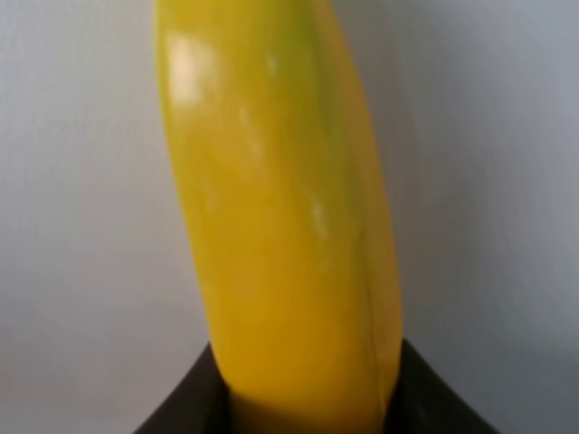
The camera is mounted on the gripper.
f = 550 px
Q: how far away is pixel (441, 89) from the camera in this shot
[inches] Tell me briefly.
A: From the lens, pixel (441, 89) is about 4.6 inches away.
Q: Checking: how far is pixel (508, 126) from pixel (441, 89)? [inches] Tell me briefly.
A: The distance from pixel (508, 126) to pixel (441, 89) is 0.7 inches.
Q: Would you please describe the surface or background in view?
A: A plain, smooth grey surface.
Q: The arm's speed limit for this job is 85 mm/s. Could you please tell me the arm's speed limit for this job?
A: The arm's speed limit for this job is 85 mm/s.
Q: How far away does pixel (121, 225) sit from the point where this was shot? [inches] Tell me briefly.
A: Along the camera's viewing axis, pixel (121, 225) is 4.9 inches out.
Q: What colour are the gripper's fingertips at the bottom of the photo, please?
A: The gripper's fingertips are black.
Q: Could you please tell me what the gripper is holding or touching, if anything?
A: The gripper's dark fingers appear to be holding or touching the lower end of a banana-like object.
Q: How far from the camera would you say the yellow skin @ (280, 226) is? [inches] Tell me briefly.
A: The yellow skin @ (280, 226) sits 3.1 inches from the camera.
